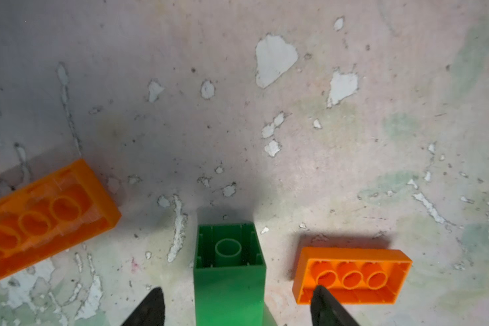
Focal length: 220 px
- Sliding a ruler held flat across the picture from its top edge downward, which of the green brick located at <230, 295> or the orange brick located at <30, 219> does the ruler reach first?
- The orange brick
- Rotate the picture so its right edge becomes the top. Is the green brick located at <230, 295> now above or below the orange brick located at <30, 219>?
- Above
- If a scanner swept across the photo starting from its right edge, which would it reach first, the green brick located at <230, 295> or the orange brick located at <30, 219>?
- The green brick
